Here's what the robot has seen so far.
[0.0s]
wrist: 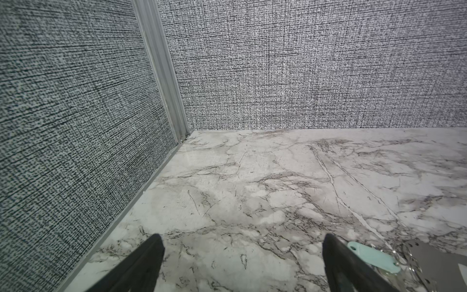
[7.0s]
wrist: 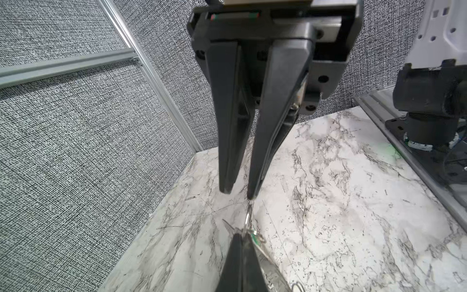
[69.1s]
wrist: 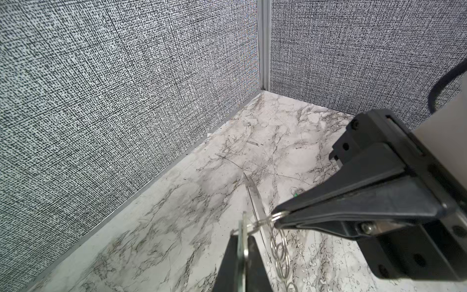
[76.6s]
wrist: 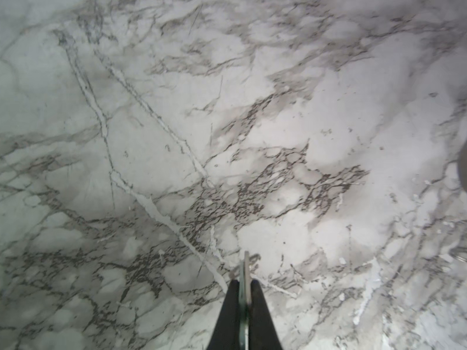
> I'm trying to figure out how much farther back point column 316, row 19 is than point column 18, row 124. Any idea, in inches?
1.4
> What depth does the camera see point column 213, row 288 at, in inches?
5.6
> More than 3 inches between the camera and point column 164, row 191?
yes
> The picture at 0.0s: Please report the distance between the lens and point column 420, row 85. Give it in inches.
16.1
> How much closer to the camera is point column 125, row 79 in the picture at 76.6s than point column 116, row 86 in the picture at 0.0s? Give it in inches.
5.9
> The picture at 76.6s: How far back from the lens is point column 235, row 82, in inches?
7.4
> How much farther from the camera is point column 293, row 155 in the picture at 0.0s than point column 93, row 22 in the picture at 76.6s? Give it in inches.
6.3
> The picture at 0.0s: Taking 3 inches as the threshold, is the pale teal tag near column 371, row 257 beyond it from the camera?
yes
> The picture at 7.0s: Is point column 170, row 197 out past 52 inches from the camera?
no
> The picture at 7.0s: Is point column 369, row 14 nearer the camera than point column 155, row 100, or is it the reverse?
point column 369, row 14
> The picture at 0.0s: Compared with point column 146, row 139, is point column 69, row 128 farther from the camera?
no
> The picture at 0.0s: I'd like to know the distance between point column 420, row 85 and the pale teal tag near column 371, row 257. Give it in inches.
18.0
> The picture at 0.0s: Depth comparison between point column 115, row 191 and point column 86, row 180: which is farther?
point column 115, row 191
